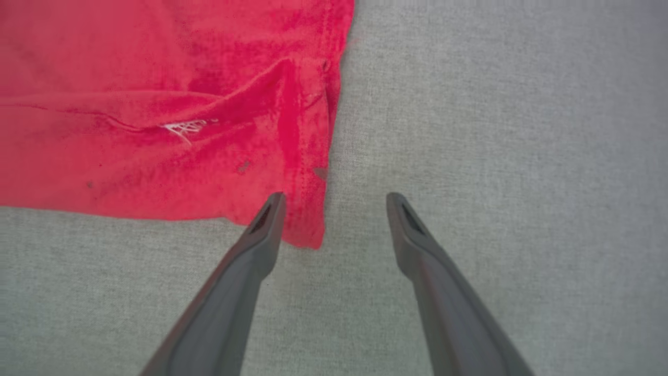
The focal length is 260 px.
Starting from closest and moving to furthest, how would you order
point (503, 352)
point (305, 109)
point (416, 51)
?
point (503, 352), point (305, 109), point (416, 51)

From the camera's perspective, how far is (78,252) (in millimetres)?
137

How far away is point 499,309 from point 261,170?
155mm

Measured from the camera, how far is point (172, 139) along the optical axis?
132mm

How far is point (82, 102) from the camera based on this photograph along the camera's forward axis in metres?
0.129

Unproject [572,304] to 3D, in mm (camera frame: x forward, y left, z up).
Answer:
(143, -142, -71)

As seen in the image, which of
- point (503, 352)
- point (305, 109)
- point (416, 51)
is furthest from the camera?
point (416, 51)

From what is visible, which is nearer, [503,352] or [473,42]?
[503,352]

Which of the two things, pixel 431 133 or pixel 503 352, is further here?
pixel 431 133

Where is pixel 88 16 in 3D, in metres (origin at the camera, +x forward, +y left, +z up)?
(0.151, 0.152, 0.105)

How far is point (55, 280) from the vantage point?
5.33 inches

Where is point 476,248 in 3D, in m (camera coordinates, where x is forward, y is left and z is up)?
(0.144, -0.083, -0.037)

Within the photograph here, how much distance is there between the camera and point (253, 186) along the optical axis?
0.135 metres

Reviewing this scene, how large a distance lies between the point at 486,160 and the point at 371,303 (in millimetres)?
106

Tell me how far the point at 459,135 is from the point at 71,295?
0.240 meters

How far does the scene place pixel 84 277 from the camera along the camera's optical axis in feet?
0.447

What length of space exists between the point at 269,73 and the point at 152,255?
0.382ft

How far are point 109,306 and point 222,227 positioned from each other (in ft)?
0.253

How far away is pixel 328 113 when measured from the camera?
0.136 metres

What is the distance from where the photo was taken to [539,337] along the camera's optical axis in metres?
0.141

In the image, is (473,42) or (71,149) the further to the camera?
(473,42)

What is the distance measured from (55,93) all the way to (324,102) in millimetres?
147

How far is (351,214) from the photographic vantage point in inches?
5.62
